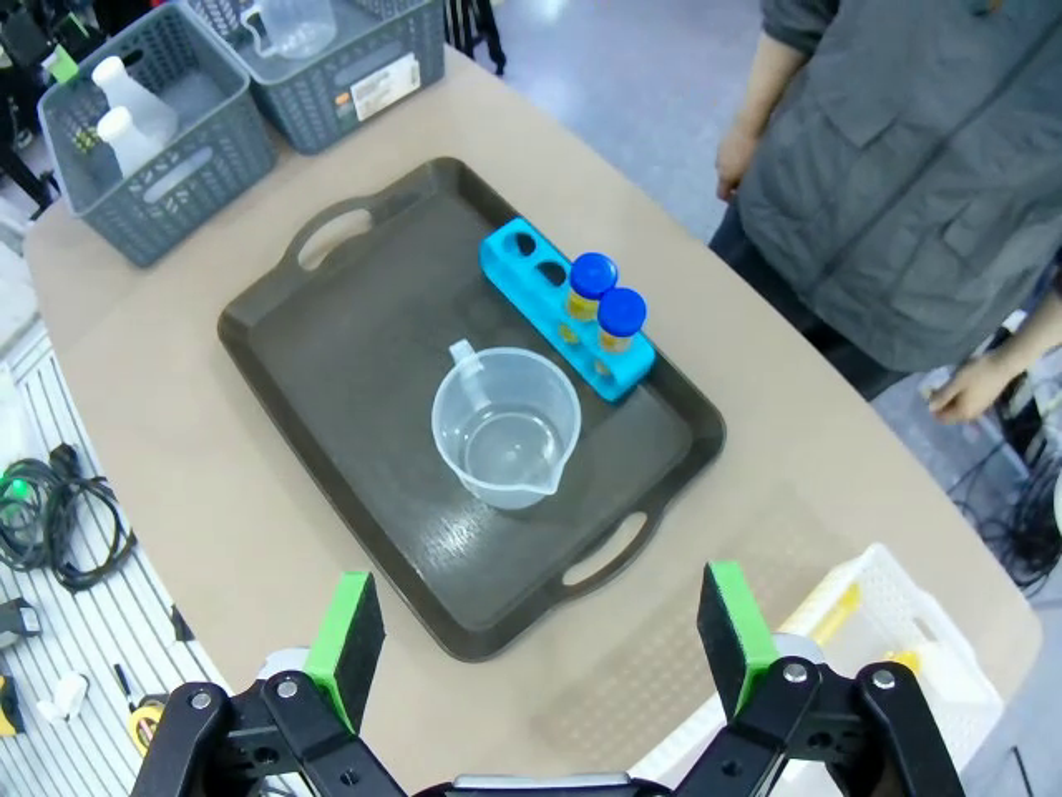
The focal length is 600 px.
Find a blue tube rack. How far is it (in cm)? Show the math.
Location: (521, 264)
Edge pixels: (491, 234), (638, 381)
Size in pixels = √((638 - 491)² + (381 - 234)²) = 208 px
Physical size ≈ 17.3 cm
Distance = focal length × physical size / size in pixels = 600 × 17.3 / 208 = 49.9 cm
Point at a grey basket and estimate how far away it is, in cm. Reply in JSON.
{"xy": [223, 150], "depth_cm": 51.7}
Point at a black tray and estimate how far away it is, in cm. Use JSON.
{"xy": [337, 344], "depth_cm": 52.2}
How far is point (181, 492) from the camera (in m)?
0.485
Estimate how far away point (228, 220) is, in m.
0.576
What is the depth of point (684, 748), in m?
0.410
